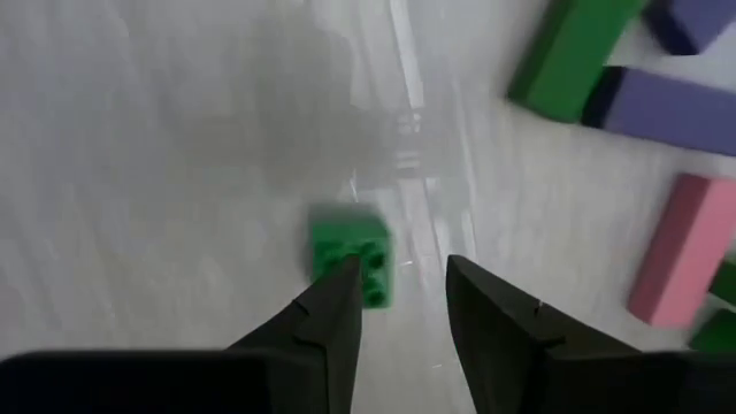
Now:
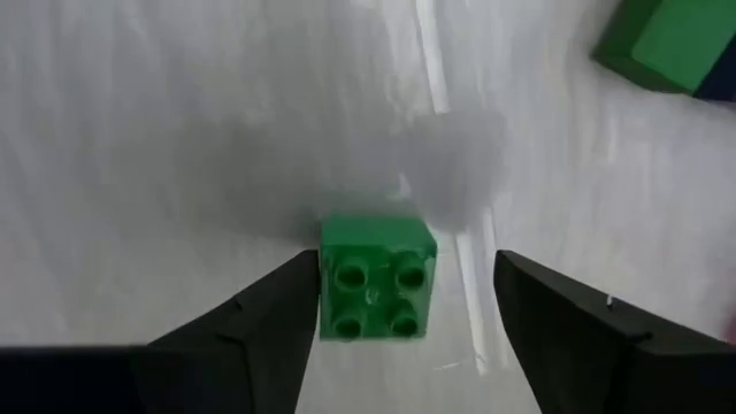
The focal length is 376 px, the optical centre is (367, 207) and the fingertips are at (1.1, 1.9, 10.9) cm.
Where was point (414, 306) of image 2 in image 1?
[380, 278]
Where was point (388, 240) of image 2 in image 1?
[356, 235]
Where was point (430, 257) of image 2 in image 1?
[390, 244]
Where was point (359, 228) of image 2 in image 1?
[336, 224]
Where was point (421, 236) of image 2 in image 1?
[381, 230]
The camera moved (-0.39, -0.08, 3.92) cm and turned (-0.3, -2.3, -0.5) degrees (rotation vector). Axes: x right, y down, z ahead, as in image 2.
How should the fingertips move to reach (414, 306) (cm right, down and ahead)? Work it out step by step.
Same point in image 1: (380, 278)
Lens distortion: small
Without the rotation = (380, 278) rotated by (0.3, 2.3, 0.5) degrees = (395, 276)
Disparity in y = 276 - 306 = -30 px
Pixels from centre = 276 - 207 = 69 px
Depth = (focal length * move down - pixels from centre * move ahead) / disparity = (376 * (-0.08) - 69 * 3.92) / (-30) = (-30.08 - 270.48) / (-30) = -300.56 / (-30) = 10.0 cm
Right of the camera = (x - centre x) * depth / focal length = (414 - 367) * 10.0 / 376 = 1.2 cm
Down from the camera = (y - centre y) * depth / focal length = (306 - 207) * 10.0 / 376 = 2.6 cm
From the fingertips = (right, down, depth) - fingertips = (1.2, 2.6, 10.0) - (1.1, 1.9, 10.9) = (0.1, 0.7, -0.9) cm
Between the fingers? yes
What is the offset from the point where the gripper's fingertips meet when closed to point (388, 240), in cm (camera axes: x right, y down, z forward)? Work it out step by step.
Same point in image 1: (356, 235)
Lens distortion: small
Without the rotation = (356, 235) rotated by (0.3, 2.3, 0.5) degrees = (371, 233)
Disparity in x = 371 - 388 = -17 px
Pixels from centre = 371 - 367 = 4 px
Depth = (focal length * move right - pixels from centre * move ahead) / disparity = (376 * (-0.39) - 4 * 3.92) / (-17) = (-146.64 - 15.68) / (-17) = -162.32 / (-17) = 9.5 cm
Right of the camera = (x - centre x) * depth / focal length = (388 - 367) * 9.5 / 376 = 0.5 cm
Down from the camera = (y - centre y) * depth / focal length = (240 - 207) * 9.5 / 376 = 0.8 cm
From the fingertips = (right, down, depth) - fingertips = (0.5, 0.8, 9.5) - (1.1, 1.9, 10.9) = (-0.6, -1.1, -1.4) cm
Between the fingers? maybe
